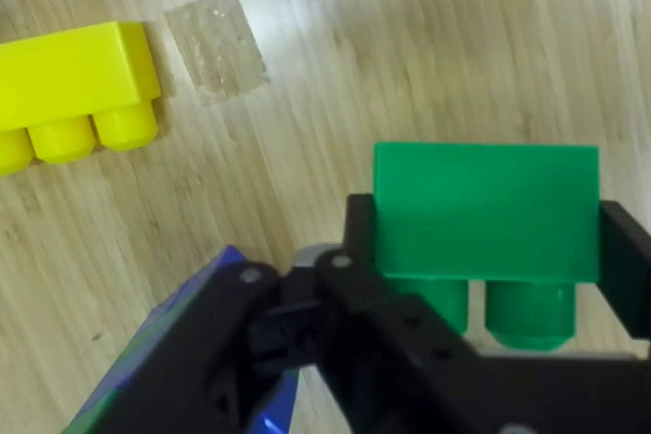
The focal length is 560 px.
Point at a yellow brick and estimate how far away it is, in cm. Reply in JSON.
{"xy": [11, 90], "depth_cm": 25.6}
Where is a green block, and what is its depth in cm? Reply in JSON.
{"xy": [487, 208], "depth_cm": 15.2}
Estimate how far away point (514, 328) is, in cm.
15.6
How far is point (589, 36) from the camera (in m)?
0.290
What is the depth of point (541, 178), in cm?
15.3
